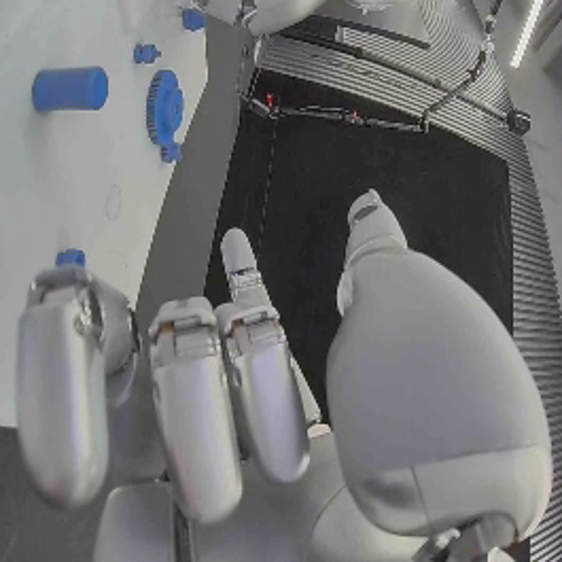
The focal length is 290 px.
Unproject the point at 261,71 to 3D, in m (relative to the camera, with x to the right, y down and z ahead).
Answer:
(-0.094, -0.643, 0.991)

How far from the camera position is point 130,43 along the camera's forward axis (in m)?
0.18

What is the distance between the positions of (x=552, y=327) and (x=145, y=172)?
6.035ft

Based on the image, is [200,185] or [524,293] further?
[524,293]

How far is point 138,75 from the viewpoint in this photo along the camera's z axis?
0.688 ft

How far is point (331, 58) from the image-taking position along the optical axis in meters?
1.05

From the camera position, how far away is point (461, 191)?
3.553 ft

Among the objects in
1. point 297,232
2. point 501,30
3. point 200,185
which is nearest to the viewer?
point 200,185

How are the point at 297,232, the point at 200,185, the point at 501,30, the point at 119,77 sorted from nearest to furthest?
the point at 119,77 < the point at 200,185 < the point at 297,232 < the point at 501,30

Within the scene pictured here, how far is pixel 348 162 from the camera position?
1031mm

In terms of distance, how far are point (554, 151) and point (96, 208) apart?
283.1 cm

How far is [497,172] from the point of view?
3.781ft

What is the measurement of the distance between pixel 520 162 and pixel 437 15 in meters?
1.43

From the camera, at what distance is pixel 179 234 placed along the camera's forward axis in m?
0.41

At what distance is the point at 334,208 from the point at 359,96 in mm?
414

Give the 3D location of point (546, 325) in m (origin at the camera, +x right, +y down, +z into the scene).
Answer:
(1.408, 0.214, 1.092)

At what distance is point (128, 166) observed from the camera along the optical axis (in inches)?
8.99

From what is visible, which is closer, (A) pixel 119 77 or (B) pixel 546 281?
(A) pixel 119 77

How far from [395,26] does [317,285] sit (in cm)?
65.3

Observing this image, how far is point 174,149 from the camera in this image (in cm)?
29.1

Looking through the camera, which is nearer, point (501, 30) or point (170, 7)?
point (170, 7)

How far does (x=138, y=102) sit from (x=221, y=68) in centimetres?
29.8

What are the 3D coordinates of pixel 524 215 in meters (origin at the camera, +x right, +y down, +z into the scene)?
(1.396, -0.303, 1.231)
